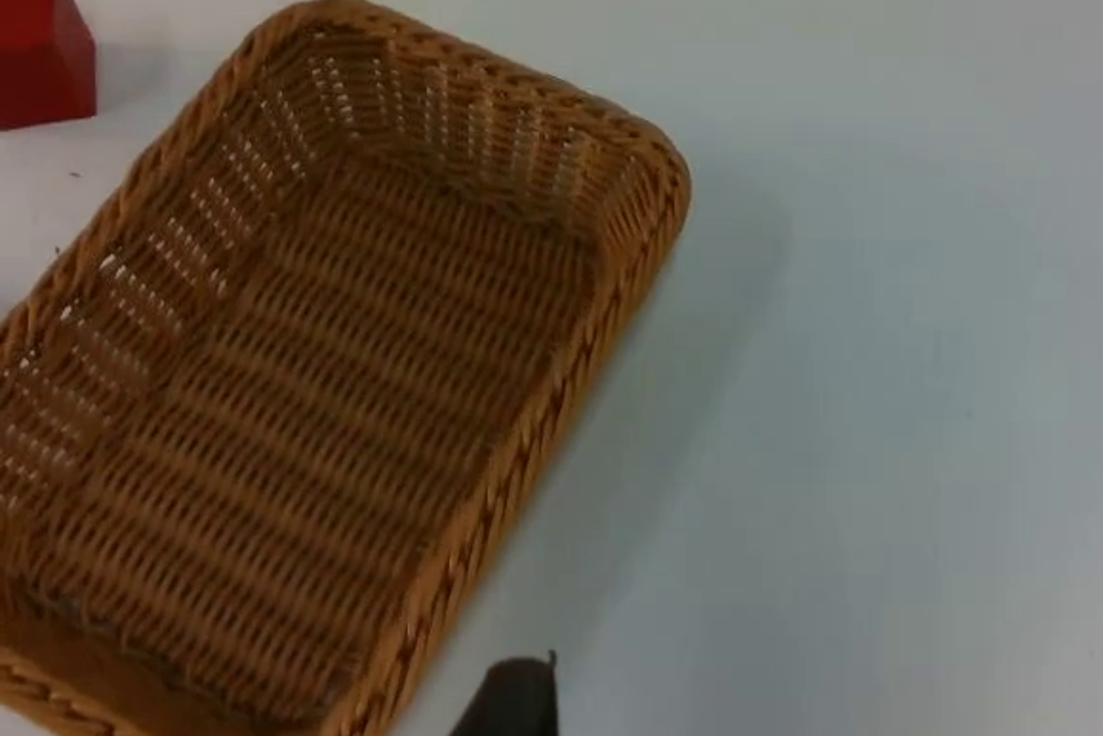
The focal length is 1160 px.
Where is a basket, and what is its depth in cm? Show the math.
Pixel: (294, 382)
Edge pixels: (57, 260), (510, 524)
Apparent size = √((510 − 57)² + (524 − 260)²) = 524 px
Real size ≈ 19.6 cm
Depth = focal length × real size ÷ apparent size = 1160 × 19.6 ÷ 524 = 43.4 cm
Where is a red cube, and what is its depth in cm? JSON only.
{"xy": [48, 56], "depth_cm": 50.4}
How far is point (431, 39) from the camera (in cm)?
47.7
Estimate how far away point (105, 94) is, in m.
0.55
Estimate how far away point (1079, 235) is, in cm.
51.6
